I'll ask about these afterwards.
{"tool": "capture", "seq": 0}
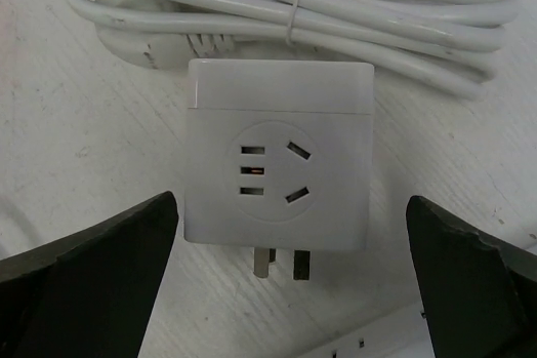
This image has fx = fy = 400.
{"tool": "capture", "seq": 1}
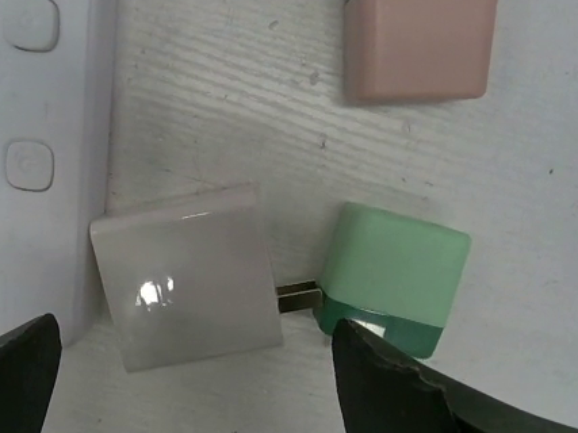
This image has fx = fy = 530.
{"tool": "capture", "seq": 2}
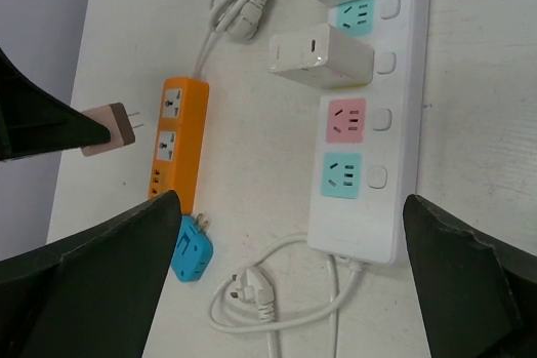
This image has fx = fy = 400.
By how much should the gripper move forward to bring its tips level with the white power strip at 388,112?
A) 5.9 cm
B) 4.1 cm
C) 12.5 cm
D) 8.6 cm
C
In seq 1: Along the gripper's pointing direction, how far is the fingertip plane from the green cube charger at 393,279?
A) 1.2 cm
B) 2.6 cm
B
